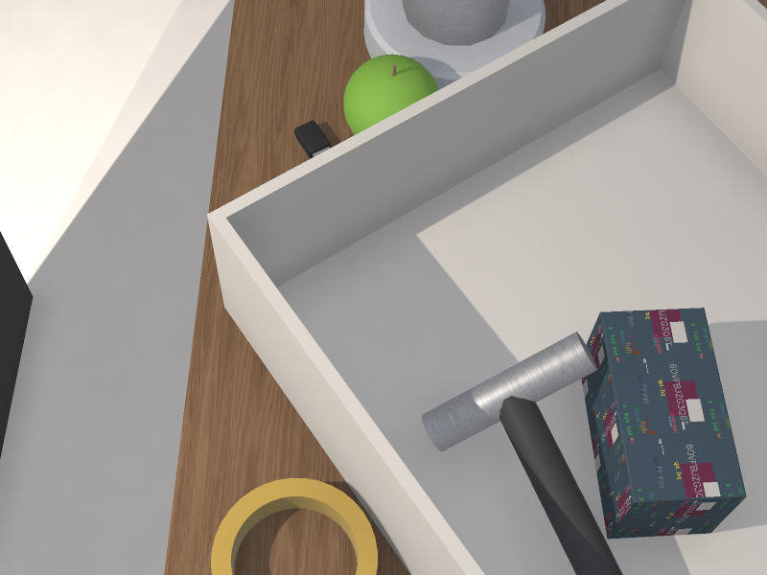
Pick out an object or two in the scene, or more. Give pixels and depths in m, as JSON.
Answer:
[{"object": "hammer", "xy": [534, 442], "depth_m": 0.687}]

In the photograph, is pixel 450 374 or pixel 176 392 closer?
pixel 450 374

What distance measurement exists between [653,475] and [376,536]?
176 millimetres

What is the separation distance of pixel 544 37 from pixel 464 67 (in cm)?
10.5

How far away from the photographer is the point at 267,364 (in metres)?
0.76

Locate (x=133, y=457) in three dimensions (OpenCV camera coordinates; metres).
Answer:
(-0.325, 0.221, 1.487)

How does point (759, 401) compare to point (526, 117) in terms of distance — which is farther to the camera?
point (526, 117)

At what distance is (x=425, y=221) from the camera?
82.5 cm

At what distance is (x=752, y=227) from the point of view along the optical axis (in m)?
0.83

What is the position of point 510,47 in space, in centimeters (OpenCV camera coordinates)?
(9.6, -18.2, 86.5)

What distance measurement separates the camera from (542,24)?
2.885ft

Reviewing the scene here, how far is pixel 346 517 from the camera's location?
69.7 cm

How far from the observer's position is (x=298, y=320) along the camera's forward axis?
2.142 ft

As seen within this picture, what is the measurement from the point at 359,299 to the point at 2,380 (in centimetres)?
83.8

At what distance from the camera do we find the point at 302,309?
788mm

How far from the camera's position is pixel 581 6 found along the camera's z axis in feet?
3.06

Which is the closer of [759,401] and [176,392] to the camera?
[759,401]

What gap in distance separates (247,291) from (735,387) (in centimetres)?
33.5
